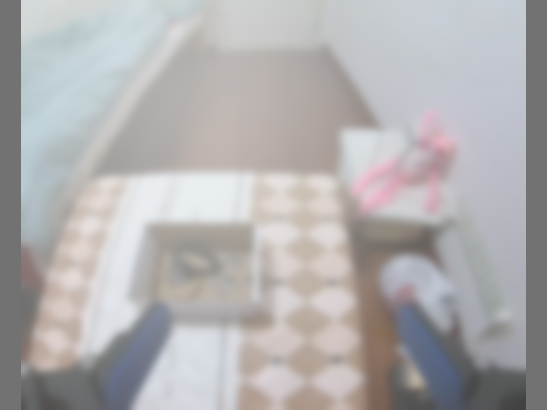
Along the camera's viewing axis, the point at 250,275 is 406 millimeters out.
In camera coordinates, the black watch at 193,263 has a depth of 414 millimeters.
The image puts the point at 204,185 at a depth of 527 millimeters.
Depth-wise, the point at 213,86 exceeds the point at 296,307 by 1334 millimeters.
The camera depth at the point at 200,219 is 474 millimeters.
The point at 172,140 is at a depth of 1336 millimeters.
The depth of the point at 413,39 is 834 millimeters.
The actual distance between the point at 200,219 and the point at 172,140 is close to 1020 millimeters.
